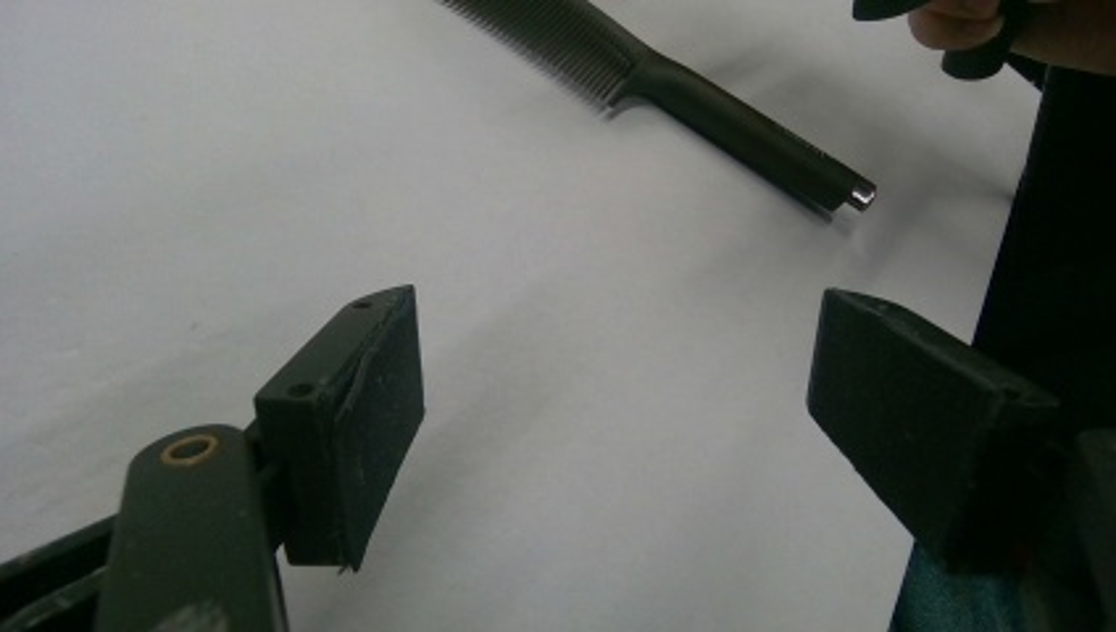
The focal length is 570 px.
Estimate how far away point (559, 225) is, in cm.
19.5
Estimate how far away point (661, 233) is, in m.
0.212
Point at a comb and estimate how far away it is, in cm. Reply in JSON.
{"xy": [572, 40], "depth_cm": 24.6}
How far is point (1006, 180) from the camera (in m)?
0.350
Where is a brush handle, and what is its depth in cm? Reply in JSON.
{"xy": [748, 138], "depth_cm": 24.5}
